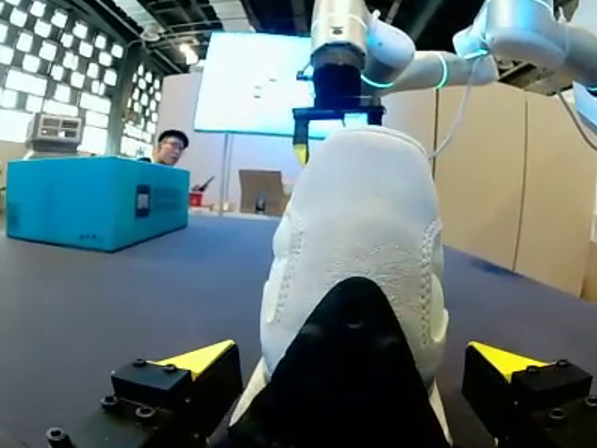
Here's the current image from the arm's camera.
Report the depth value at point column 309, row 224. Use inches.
approx. 3.9 inches
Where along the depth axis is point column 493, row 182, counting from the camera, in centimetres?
approx. 209.1 centimetres
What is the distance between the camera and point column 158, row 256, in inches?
approx. 16.9 inches
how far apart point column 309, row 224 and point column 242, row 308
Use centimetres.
approx. 19.3 centimetres
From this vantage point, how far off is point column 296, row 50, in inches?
approx. 67.9 inches
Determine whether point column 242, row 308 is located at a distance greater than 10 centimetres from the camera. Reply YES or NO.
YES
